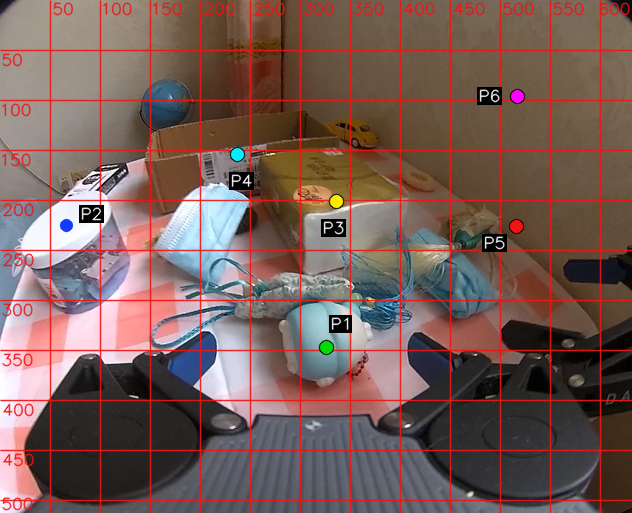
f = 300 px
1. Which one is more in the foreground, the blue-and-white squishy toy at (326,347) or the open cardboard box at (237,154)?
the blue-and-white squishy toy
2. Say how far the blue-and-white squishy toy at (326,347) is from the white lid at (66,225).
23.0 cm
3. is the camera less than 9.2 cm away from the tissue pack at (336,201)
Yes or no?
no
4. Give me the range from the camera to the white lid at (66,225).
18.1 cm
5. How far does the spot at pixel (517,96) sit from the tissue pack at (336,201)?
26.4 cm
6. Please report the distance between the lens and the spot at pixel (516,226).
29.7 cm
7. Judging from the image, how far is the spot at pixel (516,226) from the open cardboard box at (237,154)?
33.9 cm
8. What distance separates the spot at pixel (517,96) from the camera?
23.6 cm
